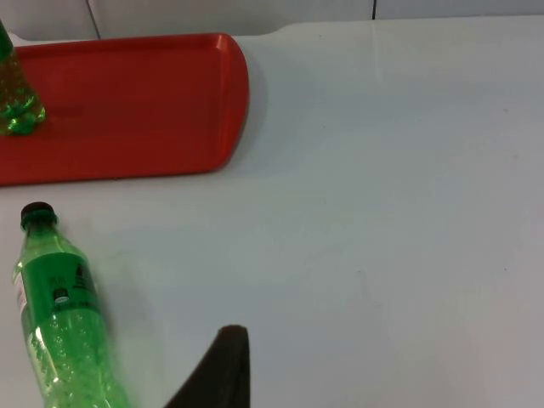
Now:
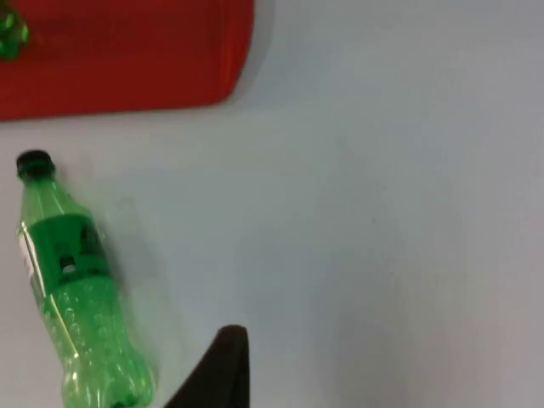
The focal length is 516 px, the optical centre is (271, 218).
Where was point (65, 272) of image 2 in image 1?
[57, 302]
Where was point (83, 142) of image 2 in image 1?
[86, 203]
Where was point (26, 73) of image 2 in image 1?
[39, 147]
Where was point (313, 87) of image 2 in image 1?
[301, 159]
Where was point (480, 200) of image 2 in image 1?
[460, 251]
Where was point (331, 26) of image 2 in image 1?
[317, 112]
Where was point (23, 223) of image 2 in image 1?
[20, 263]
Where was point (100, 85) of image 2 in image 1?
[107, 156]
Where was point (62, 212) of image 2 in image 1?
[60, 249]
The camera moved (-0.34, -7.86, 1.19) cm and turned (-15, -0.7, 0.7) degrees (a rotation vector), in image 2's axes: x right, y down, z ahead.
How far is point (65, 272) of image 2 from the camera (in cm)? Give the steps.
Match in image 1: (57, 302)
Lens distortion: small
With the camera's turn undone = (57, 302) rotated by (15, 0.7, -0.7) degrees = (66, 168)
Disparity in y = 168 - 272 = -104 px
Pixels from centre = 168 - 218 = -50 px
Depth = (focal length · move down - pixels from centre · move ahead) / disparity = (516 · (-7.86) - (-50) · 1.19) / (-104) = (-4055.76 - (-59.5)) / (-104) = -3996.26 / (-104) = 38.4 cm
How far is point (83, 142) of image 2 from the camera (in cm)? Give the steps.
Match in image 1: (86, 203)
Lens distortion: small
With the camera's turn undone = (86, 203) rotated by (15, 0.7, -0.7) degrees = (84, 66)
Disparity in y = 66 - 142 = -76 px
Pixels from centre = 66 - 218 = -152 px
Depth = (focal length · move down - pixels from centre · move ahead) / disparity = (516 · (-7.86) - (-152) · 1.19) / (-76) = (-4055.76 - (-180.88)) / (-76) = -3874.88 / (-76) = 51.0 cm
